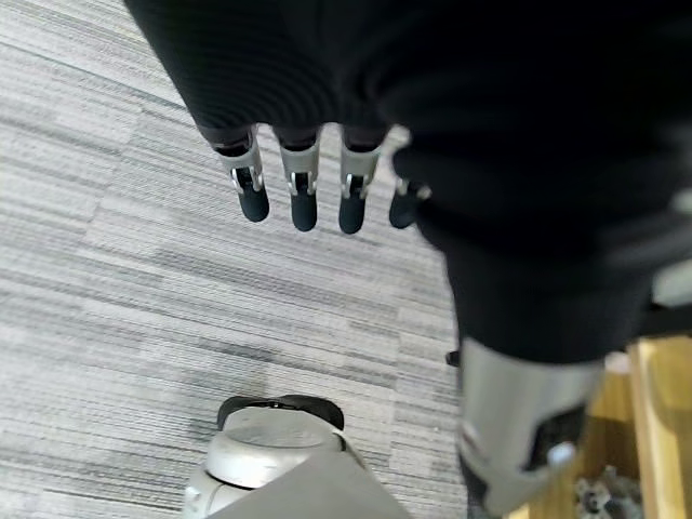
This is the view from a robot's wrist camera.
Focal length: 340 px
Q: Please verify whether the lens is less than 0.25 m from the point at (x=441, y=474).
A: no
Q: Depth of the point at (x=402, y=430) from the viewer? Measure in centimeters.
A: 56.5 cm
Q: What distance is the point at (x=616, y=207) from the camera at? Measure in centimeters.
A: 4.7 cm
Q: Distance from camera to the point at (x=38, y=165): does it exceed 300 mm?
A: yes
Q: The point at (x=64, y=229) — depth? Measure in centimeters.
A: 49.9 cm
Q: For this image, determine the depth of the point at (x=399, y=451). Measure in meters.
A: 0.553 m
